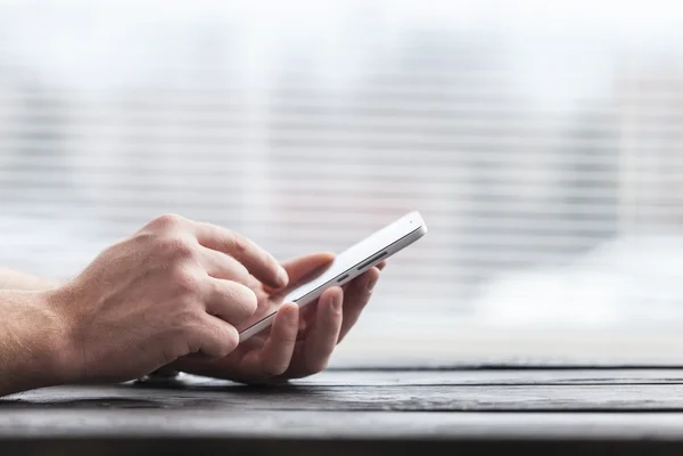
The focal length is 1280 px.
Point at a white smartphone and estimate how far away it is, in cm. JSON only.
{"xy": [351, 265], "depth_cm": 77.7}
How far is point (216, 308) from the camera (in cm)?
74.1
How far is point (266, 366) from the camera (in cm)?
77.9
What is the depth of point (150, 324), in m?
0.72
